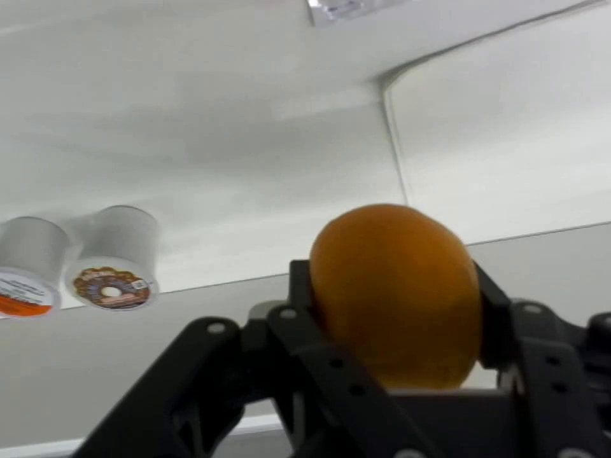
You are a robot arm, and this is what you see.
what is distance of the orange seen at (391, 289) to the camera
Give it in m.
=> It's 0.133 metres away.
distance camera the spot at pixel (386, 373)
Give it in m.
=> 0.129 metres or so.
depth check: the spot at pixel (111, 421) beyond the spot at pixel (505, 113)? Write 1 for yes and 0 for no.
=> 0
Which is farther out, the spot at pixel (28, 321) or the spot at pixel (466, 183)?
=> The spot at pixel (28, 321) is the farther one.
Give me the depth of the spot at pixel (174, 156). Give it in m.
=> 0.249 metres from the camera.
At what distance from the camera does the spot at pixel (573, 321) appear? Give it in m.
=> The camera is 0.278 metres from the spot at pixel (573, 321).
